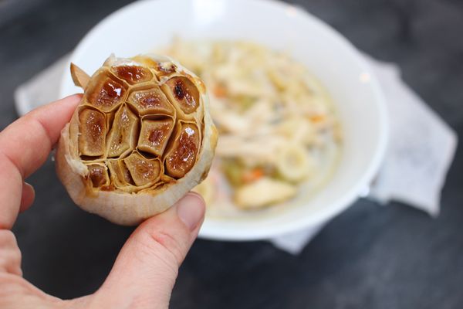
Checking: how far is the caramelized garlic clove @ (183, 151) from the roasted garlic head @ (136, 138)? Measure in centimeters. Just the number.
1.7

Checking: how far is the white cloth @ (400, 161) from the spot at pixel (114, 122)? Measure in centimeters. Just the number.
25.7

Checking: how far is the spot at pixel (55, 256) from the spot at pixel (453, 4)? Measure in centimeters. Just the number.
40.9

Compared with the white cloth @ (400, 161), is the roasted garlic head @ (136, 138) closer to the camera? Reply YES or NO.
YES.

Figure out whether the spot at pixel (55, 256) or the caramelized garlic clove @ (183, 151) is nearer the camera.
caramelized garlic clove @ (183, 151)

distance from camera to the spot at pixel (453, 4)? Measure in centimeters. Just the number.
58.3

